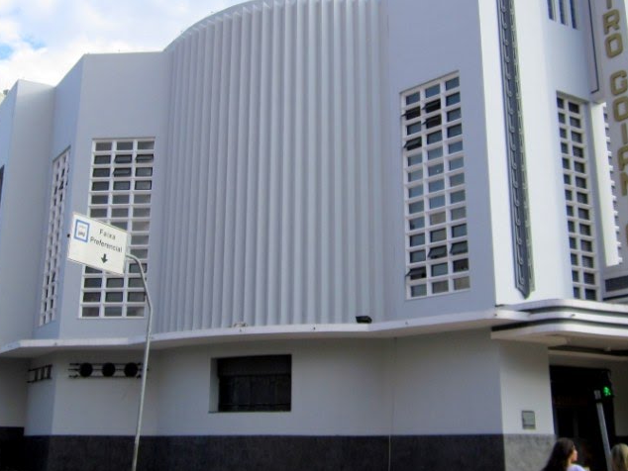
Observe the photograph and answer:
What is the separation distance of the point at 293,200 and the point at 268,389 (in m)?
4.74

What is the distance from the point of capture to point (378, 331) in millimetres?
19794

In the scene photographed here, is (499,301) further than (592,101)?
No

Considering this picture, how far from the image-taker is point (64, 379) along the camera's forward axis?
24956 millimetres

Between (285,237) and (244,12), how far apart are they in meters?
6.72

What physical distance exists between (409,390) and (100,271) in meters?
9.97

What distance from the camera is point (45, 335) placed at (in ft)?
86.9

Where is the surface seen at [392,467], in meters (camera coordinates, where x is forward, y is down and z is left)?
(20.16, 5.26, -1.79)

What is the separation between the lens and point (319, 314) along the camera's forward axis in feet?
69.8

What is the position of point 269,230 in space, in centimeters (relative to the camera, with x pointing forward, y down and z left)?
(2225, -14, 112)

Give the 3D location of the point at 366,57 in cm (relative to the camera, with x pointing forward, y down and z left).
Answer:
(2231, -458, -134)

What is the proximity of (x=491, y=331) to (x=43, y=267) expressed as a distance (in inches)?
626

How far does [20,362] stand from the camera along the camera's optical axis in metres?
28.6

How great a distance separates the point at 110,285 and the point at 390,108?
381 inches

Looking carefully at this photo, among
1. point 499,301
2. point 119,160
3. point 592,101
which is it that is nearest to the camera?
point 499,301

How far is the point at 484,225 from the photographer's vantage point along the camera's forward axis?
744 inches

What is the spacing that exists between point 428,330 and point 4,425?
612 inches

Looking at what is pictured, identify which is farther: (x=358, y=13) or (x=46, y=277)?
(x=46, y=277)

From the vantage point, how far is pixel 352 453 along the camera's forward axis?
20.3 m

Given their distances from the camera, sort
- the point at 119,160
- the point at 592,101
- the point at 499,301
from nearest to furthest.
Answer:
the point at 499,301 < the point at 592,101 < the point at 119,160

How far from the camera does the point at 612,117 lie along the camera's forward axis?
21311 millimetres

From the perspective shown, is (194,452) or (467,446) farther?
(194,452)

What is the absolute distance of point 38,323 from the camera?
91.2 feet
